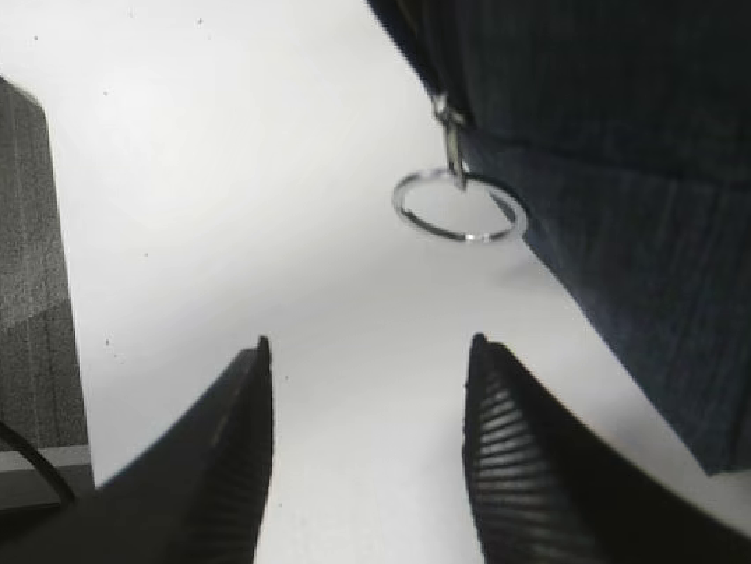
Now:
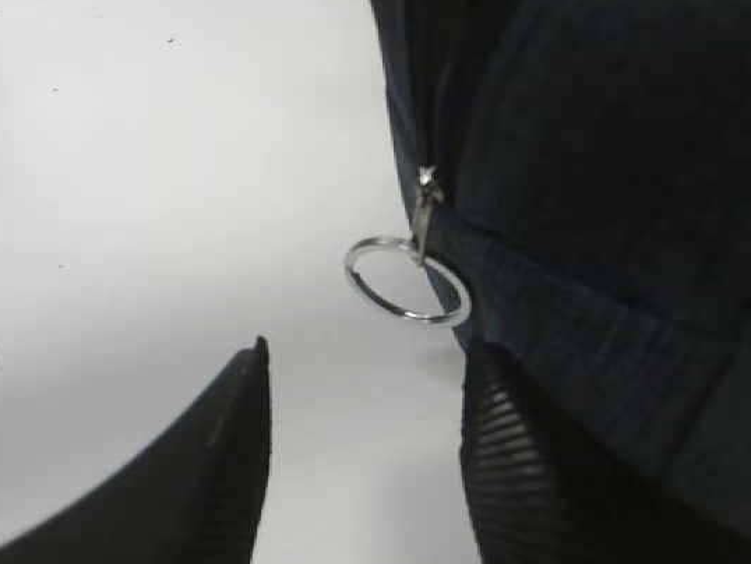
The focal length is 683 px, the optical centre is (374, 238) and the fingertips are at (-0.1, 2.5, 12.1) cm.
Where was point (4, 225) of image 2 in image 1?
[92, 230]
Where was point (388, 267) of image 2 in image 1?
[433, 198]
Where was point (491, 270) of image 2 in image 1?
[530, 176]
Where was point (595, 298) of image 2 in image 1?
[641, 179]
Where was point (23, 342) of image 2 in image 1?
[129, 328]
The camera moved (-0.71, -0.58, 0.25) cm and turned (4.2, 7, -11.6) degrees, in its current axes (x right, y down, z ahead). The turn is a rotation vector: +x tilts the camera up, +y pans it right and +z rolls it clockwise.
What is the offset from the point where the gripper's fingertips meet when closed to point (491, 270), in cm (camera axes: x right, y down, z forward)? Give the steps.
In image 1: (530, 176)
Lens distortion: small
Without the rotation = (530, 176) rotated by (-4.2, -7, 11.6) degrees = (448, 250)
Parallax in x = 448 - 491 = -43 px
Pixels from centre = 448 - 374 = 74 px
Depth = (focal length * move right - pixels from centre * move ahead) / parallax = (683 * (-0.71) - 74 * 0.25) / (-43) = (-484.93 - 18.5) / (-43) = -503.43 / (-43) = 11.7 cm
Right of the camera = (x - centre x) * depth / focal length = (491 - 374) * 11.7 / 683 = 2.0 cm
Down from the camera = (y - centre y) * depth / focal length = (270 - 238) * 11.7 / 683 = 0.5 cm
From the fingertips = (right, down, depth) - fingertips = (2.0, 0.5, 11.7) - (-0.1, 2.5, 12.1) = (2.1, -2.0, -0.4) cm
Between the fingers? no
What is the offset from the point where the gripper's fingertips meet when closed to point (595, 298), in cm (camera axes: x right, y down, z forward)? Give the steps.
In image 1: (641, 179)
Lens distortion: small
Without the rotation = (641, 179) rotated by (-4.2, -7, 11.6) degrees = (550, 275)
Parallax in x = 550 - 595 = -45 px
Pixels from centre = 550 - 374 = 176 px
Depth = (focal length * move right - pixels from centre * move ahead) / parallax = (683 * (-0.71) - 176 * 0.25) / (-45) = (-484.93 - 44) / (-45) = -528.93 / (-45) = 11.8 cm
Right of the camera = (x - centre x) * depth / focal length = (595 - 374) * 11.8 / 683 = 3.8 cm
Down from the camera = (y - centre y) * depth / focal length = (298 - 238) * 11.8 / 683 = 1.0 cm
From the fingertips = (right, down, depth) - fingertips = (3.8, 1.0, 11.8) - (-0.1, 2.5, 12.1) = (3.9, -1.5, -0.3) cm
Between the fingers? maybe
